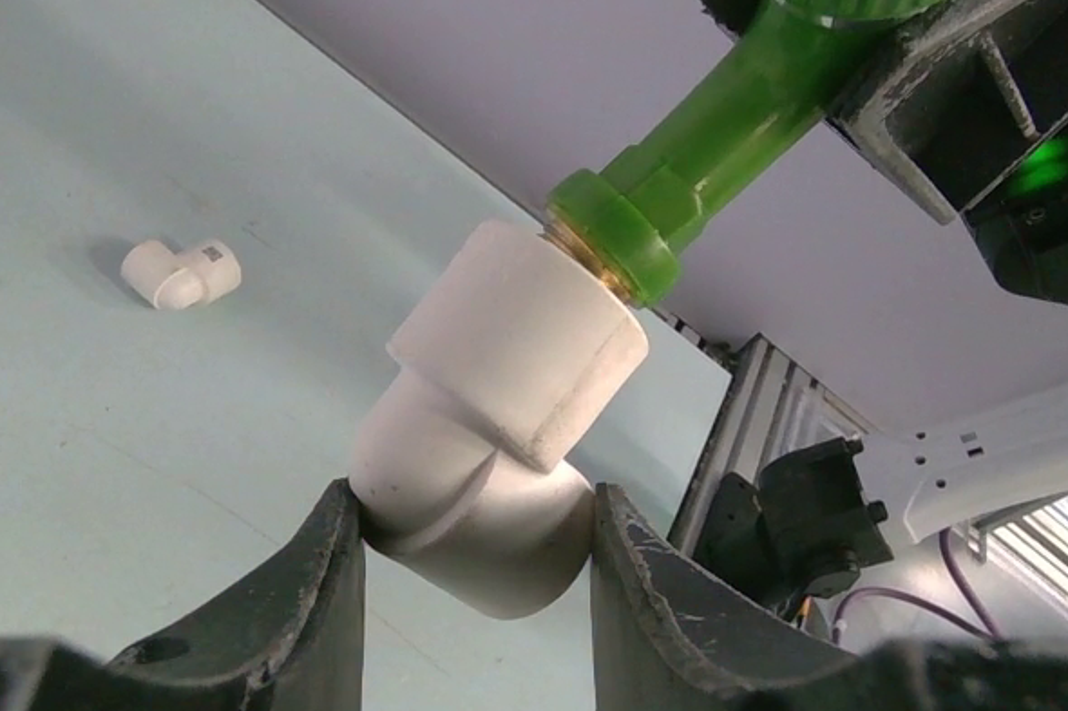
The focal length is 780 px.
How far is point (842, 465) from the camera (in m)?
0.494
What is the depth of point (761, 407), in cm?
75.5
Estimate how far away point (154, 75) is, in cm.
62.7
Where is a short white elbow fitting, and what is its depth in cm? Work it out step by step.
Pixel: (518, 346)
Edge pixels: (440, 587), (557, 250)
Size in the image = √((557 − 440)² + (587 − 250)²) = 357 px
Real size ≈ 6.0 cm
Distance from the camera = focal length × real size ÷ size in the image = 780 × 6.0 ÷ 357 = 13.1 cm
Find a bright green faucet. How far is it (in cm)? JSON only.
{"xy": [630, 212], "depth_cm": 13.0}
